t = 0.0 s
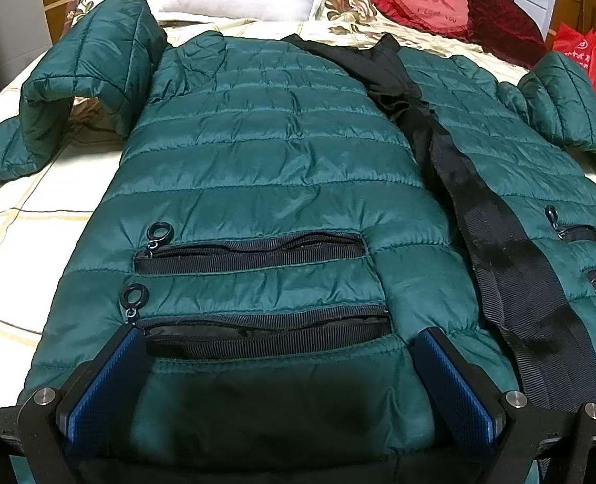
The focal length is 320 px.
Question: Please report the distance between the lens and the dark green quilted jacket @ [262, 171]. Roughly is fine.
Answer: Its depth is about 19 centimeters.

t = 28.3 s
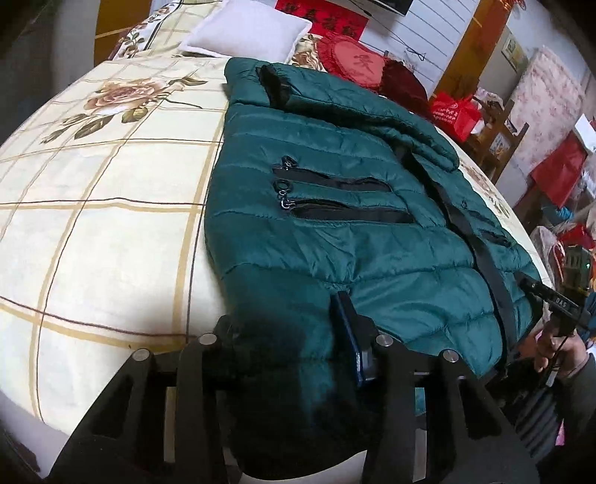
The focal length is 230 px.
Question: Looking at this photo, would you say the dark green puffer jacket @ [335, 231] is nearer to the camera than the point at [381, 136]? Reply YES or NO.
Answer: YES.

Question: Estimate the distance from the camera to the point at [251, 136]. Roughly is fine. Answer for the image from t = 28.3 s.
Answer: The camera is 19 centimeters from the point at [251, 136].

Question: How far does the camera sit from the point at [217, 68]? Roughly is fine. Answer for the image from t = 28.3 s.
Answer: It's roughly 42 centimeters from the lens.

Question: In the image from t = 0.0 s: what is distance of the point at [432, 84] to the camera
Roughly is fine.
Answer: That's 33 centimeters.

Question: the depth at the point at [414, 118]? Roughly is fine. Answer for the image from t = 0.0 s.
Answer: That's 24 centimeters.

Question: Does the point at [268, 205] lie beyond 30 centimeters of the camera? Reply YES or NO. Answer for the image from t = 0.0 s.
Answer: NO.

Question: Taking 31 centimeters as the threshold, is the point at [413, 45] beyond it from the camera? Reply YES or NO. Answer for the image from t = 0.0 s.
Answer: YES.

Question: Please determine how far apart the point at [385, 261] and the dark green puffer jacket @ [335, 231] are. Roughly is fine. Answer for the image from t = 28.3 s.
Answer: Estimated: 4 centimeters.

